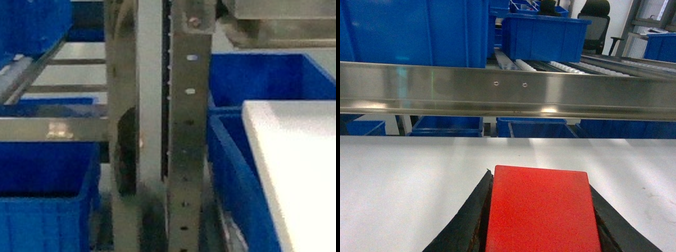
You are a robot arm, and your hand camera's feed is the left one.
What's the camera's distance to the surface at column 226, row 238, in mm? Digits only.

1004

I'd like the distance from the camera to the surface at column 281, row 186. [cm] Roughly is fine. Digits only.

47

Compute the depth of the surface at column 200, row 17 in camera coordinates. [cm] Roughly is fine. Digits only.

65

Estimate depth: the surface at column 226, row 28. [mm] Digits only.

604

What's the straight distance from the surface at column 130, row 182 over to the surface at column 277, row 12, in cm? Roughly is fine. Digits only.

35

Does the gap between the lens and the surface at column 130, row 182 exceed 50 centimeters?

yep

